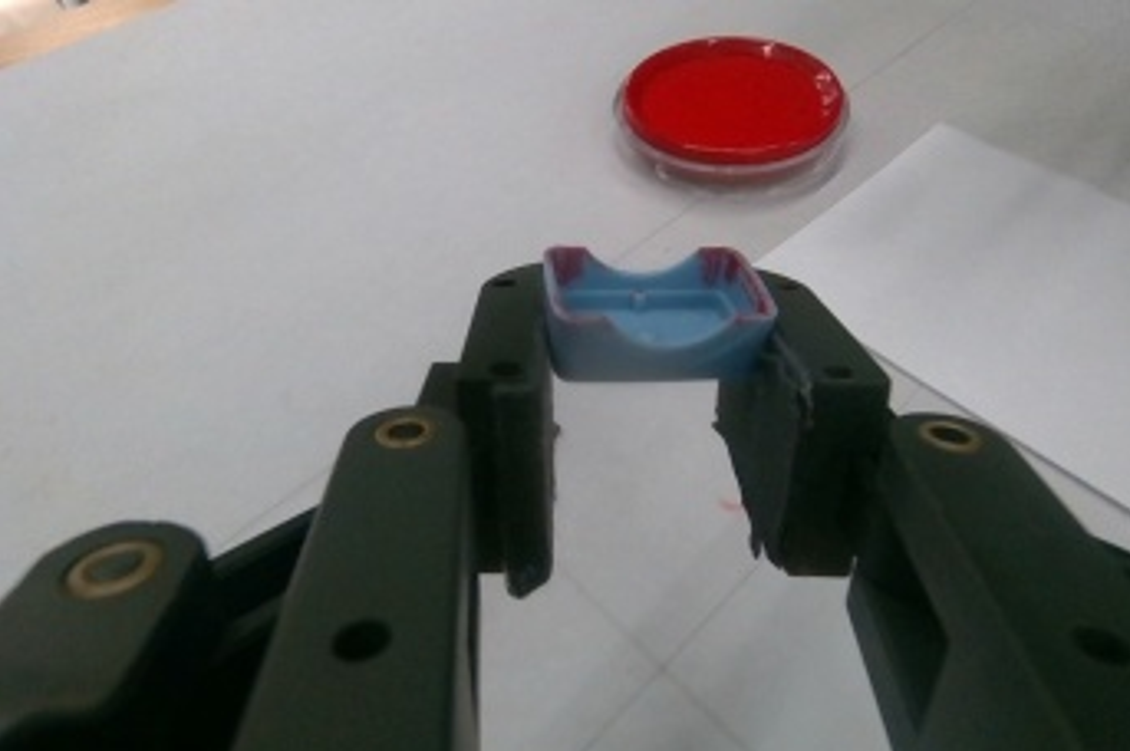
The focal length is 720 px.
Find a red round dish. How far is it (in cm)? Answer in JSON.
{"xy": [733, 103], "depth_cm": 24.6}
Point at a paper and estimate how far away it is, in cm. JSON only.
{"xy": [1075, 317], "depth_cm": 19.5}
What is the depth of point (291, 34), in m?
0.324
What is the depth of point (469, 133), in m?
0.267
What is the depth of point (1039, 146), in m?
0.242
